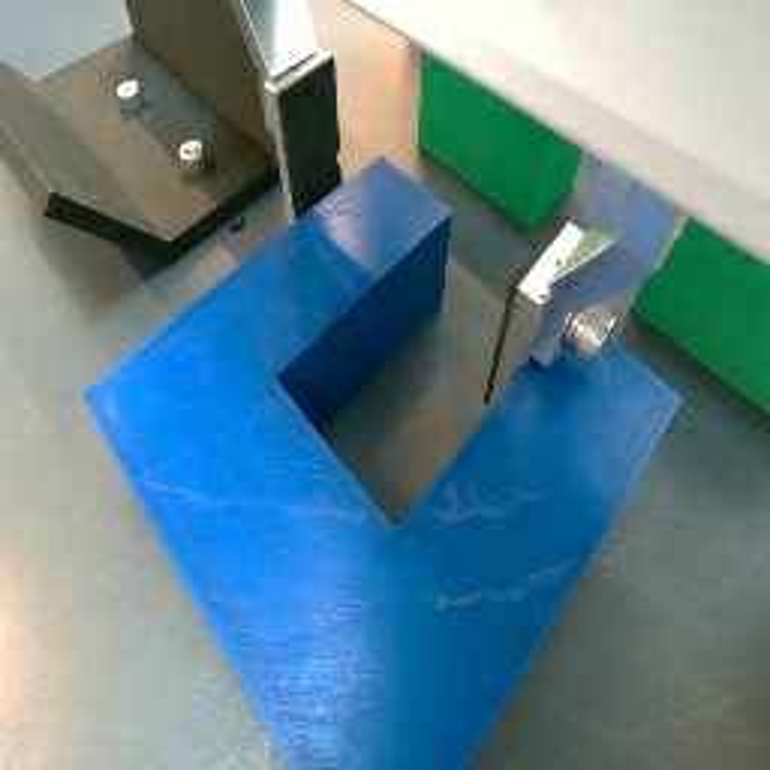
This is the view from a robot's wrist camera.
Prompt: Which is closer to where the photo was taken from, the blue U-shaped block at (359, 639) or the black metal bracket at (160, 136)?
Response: blue U-shaped block

